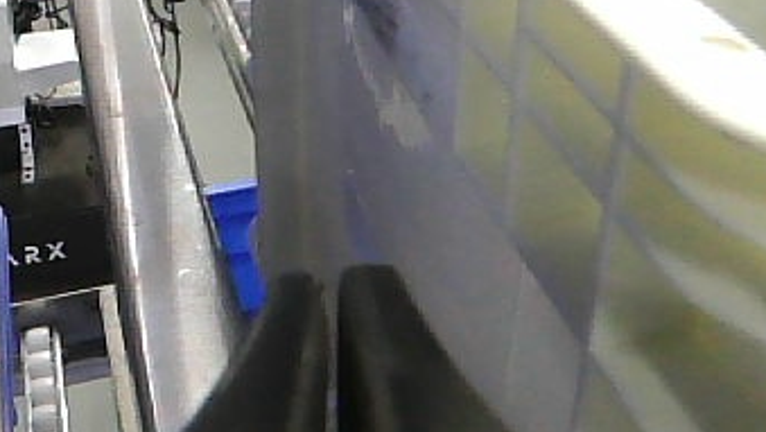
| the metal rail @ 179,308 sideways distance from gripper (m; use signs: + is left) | +0.05 |
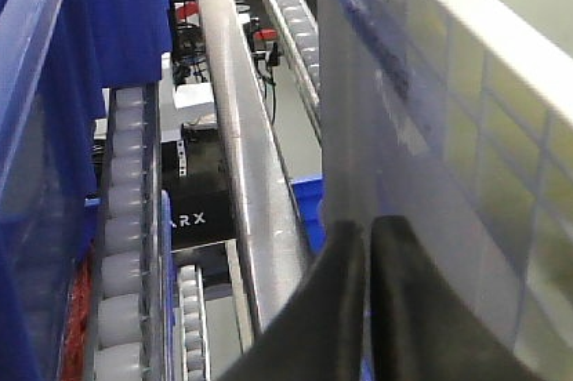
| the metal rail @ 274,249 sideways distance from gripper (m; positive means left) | +0.05 |
